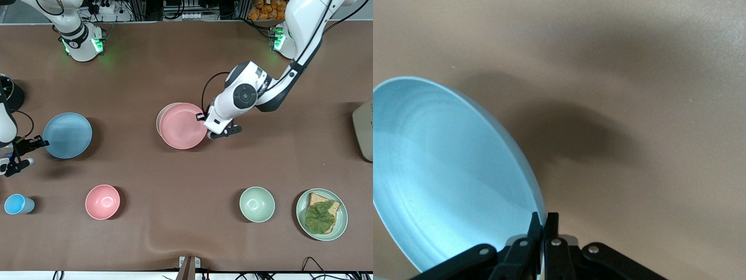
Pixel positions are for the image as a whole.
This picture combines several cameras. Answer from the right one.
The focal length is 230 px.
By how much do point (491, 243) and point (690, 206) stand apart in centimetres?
18.5

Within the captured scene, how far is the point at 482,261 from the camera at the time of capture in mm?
102

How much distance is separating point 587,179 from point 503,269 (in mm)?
162

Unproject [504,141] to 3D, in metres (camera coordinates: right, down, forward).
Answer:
(-0.036, 0.000, 0.143)

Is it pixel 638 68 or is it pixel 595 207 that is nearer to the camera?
pixel 638 68

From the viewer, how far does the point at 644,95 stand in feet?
0.613

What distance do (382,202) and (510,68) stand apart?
18.4cm

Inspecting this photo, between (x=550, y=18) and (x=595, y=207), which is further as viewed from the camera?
(x=595, y=207)

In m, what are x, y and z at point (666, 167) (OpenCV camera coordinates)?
(0.096, 0.024, 0.203)

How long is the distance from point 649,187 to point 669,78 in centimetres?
10.3

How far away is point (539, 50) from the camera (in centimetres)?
20.8

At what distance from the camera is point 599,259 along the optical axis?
0.331 ft

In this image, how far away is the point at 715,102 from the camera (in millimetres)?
169

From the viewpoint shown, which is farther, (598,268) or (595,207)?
(595,207)

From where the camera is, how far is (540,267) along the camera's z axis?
129 millimetres

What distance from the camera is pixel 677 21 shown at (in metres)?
0.159

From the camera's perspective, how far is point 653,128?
19.5 centimetres
